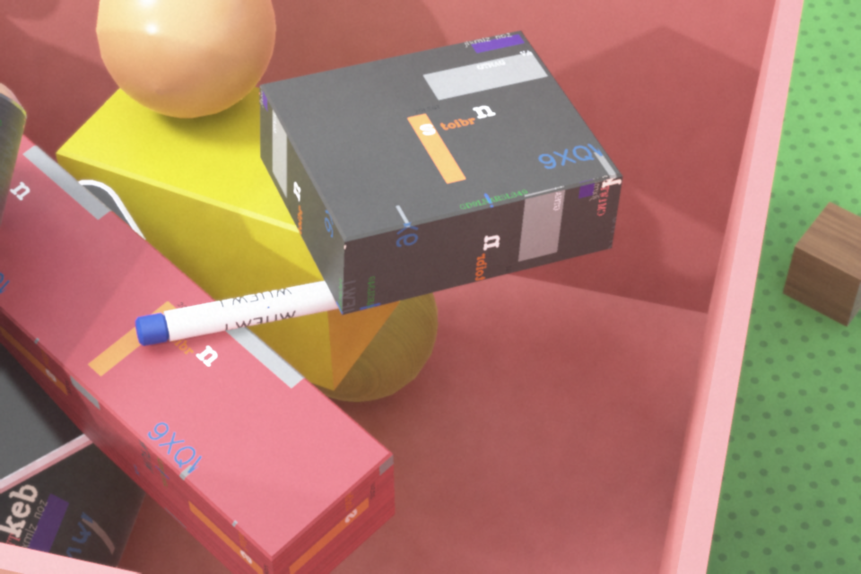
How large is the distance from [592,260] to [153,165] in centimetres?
20.3

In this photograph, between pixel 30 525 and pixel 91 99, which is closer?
pixel 30 525

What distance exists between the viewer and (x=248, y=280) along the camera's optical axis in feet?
2.15

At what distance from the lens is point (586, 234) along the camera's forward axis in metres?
0.60

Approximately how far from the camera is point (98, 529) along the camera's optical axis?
66.4 cm

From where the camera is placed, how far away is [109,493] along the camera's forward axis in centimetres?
67.2

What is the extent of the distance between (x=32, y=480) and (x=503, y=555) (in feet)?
0.55

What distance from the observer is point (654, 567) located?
72.0cm

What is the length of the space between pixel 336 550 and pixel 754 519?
21.3cm

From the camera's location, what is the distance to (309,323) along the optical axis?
2.145 feet

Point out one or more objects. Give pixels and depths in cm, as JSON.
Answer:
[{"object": "pen", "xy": [234, 313], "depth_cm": 58.5}]

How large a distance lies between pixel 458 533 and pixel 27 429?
181 millimetres

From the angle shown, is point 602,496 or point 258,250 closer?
point 258,250

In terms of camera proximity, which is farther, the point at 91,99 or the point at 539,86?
the point at 91,99

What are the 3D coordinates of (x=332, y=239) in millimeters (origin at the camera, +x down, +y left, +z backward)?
(-13, 27, -573)

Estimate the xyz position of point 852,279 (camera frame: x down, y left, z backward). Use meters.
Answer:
(-0.003, -0.159, -0.776)

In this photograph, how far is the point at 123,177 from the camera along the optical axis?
0.65m

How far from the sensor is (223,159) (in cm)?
65.3
